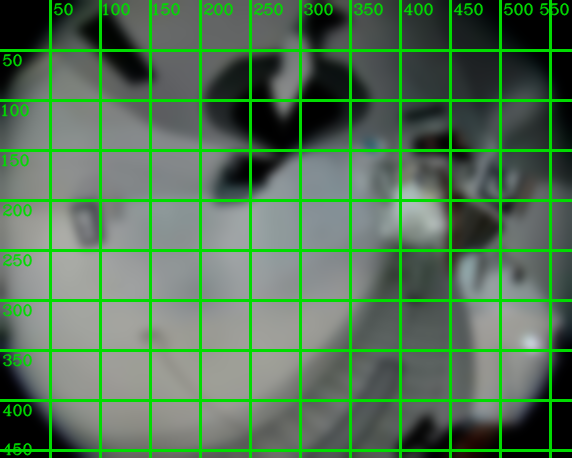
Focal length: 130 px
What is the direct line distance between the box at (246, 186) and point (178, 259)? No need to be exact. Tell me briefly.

Straight line: 396 mm.

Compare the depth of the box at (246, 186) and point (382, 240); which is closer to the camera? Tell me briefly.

That's the box at (246, 186).

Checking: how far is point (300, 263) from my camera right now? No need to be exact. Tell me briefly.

830 mm, roughly.

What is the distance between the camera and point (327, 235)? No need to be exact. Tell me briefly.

The camera is 1031 mm from point (327, 235).

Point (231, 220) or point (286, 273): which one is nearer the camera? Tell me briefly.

Point (231, 220) is closer to the camera.

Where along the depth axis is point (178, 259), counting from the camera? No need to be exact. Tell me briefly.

The depth is 449 mm.

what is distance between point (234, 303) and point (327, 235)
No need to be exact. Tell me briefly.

Straight line: 795 mm.

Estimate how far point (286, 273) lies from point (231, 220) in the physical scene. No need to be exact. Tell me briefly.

Best guess: 425 mm.

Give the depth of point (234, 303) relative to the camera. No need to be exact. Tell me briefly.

559 mm or so.

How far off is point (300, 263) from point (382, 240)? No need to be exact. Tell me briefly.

approx 2031 mm

